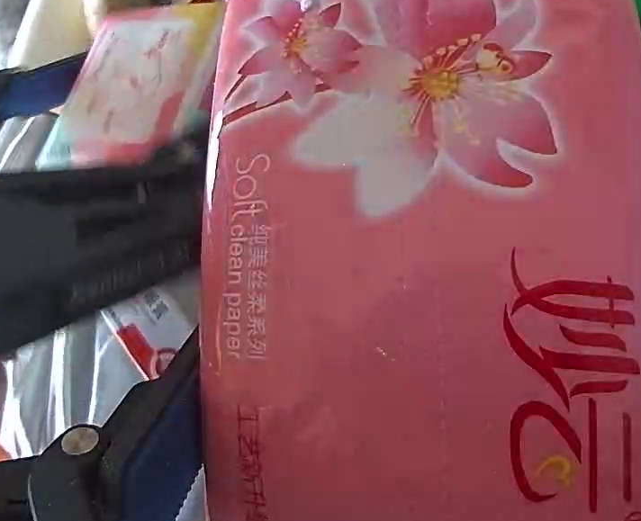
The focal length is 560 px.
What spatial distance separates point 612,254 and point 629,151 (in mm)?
18

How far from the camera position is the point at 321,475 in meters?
0.09

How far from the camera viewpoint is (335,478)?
9.1 centimetres

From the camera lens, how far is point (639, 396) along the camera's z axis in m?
0.08

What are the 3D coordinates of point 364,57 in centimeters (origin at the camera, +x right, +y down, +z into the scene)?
(0.8, -3.9, 10.2)

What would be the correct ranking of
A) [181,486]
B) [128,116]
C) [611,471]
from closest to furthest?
[611,471], [181,486], [128,116]

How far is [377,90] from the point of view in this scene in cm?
10.0

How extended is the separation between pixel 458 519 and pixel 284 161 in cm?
7.1

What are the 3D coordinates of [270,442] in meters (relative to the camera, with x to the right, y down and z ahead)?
(-0.010, 0.033, 0.097)

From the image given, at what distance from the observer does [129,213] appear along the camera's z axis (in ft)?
0.49

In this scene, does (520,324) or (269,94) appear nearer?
(520,324)

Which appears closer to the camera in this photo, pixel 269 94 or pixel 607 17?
pixel 607 17

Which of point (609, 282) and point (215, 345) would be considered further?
point (215, 345)

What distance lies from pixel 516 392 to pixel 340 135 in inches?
2.17

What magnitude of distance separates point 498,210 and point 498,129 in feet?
0.05

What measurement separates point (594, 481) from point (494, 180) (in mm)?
54

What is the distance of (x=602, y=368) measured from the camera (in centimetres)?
7.9

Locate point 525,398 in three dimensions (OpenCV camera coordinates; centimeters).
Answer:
(3.2, 2.3, 8.3)

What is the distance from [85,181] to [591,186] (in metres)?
0.13

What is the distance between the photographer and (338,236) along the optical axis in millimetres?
98

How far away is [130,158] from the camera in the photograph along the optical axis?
0.544 ft

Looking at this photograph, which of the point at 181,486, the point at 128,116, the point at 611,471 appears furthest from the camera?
the point at 128,116

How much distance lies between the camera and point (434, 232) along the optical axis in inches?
3.62
